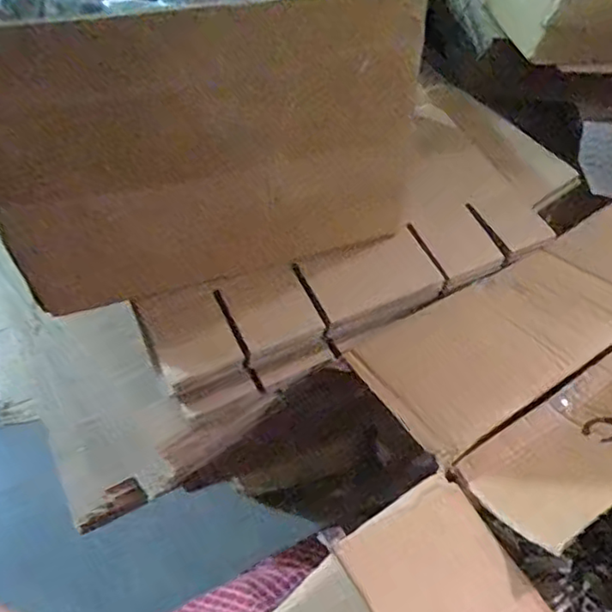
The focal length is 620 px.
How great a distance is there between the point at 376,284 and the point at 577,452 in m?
0.242

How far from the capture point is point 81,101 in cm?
40.2

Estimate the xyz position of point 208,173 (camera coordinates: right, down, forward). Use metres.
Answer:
(-0.069, -0.098, 0.478)

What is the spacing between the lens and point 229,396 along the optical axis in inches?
21.17

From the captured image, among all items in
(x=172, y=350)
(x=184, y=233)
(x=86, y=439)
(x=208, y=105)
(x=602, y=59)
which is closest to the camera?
(x=208, y=105)

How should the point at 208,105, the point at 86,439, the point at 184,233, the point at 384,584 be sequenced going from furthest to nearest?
the point at 86,439 > the point at 184,233 > the point at 208,105 > the point at 384,584

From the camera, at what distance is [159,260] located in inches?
20.78

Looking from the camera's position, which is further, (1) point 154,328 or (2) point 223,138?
(1) point 154,328

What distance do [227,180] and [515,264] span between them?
0.277m

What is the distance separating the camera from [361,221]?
560 millimetres

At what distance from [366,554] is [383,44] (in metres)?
0.352

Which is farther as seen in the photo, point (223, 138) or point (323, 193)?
point (323, 193)

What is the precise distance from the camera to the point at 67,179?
18.42 inches

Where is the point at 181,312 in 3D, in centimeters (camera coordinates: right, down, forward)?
(-10.1, 0.5, 55.6)

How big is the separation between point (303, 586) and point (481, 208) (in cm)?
40.8

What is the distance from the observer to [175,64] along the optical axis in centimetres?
38.7

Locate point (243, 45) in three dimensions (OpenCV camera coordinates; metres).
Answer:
(-0.036, -0.160, 0.392)

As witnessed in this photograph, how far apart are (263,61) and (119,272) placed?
0.214 m

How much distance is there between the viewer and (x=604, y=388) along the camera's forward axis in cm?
45.5

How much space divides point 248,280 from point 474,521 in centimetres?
27.5

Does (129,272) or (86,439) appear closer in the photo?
(129,272)

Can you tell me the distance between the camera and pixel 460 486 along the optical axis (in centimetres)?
42.8

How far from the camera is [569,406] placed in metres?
0.460
